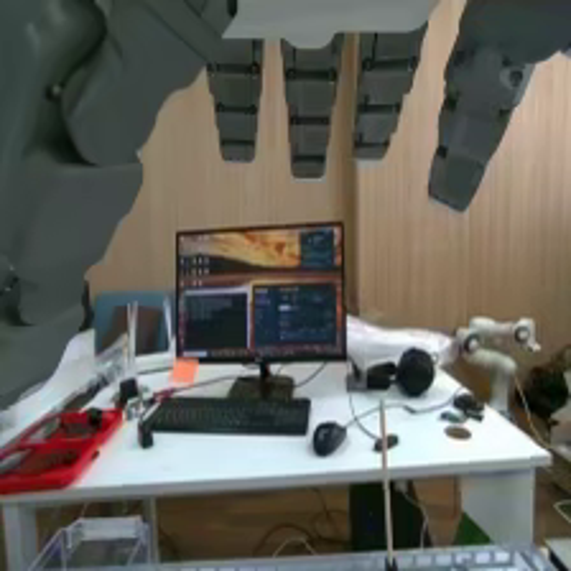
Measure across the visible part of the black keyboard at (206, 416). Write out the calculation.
True span ≈ 41.7 cm
Edge pixels: (151, 416), (307, 416)
Span in pixels = 307 − 151 = 156 px
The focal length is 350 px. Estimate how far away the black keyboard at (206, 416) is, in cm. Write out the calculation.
Depth = focal length × true span ÷ span in pixels = 350 × 41.7 ÷ 156 = 93.6 cm
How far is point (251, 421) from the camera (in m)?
0.881
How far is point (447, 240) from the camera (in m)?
2.493
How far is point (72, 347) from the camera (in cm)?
117.7
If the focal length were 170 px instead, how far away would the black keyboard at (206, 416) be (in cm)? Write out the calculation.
Depth = focal length × true span ÷ span in pixels = 170 × 41.7 ÷ 156 = 45.4 cm
